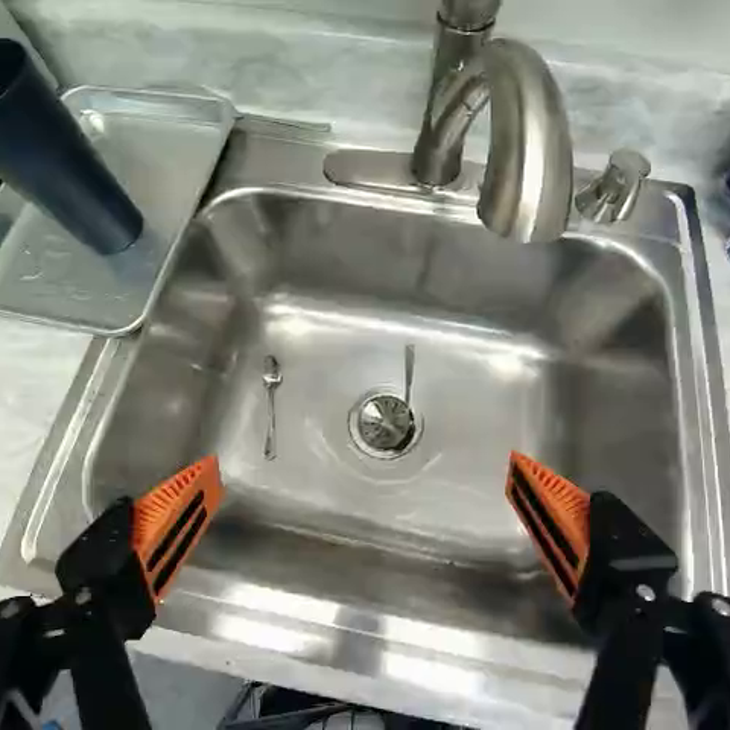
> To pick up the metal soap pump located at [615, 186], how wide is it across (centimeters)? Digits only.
4.6
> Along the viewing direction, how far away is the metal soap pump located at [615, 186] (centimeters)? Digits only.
37.4
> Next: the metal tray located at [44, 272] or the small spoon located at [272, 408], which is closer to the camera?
metal tray
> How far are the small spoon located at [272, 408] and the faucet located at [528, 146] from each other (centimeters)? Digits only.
45.2
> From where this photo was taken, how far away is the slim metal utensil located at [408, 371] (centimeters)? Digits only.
56.2
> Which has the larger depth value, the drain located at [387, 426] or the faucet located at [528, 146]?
drain
